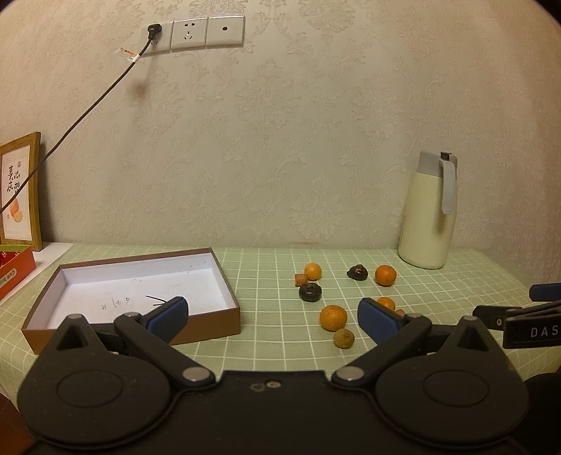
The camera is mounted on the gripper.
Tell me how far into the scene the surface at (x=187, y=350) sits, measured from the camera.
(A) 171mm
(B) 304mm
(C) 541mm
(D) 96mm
B
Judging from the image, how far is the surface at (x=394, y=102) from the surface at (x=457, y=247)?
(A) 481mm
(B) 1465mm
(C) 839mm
A
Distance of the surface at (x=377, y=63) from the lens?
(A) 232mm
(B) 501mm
B
